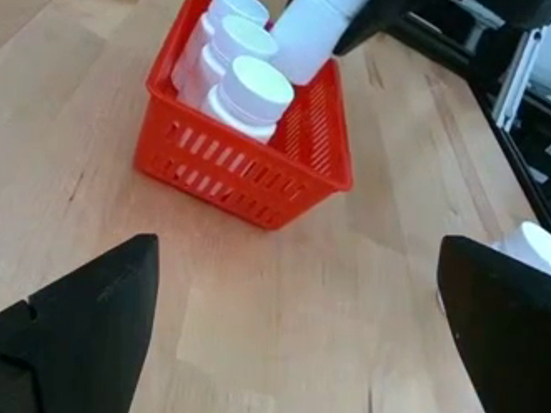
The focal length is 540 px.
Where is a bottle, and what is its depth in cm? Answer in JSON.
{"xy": [327, 2], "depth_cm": 31.8}
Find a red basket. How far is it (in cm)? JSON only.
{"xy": [265, 182], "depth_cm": 28.5}
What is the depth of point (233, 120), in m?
0.279
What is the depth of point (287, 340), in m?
0.264
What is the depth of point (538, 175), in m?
0.842
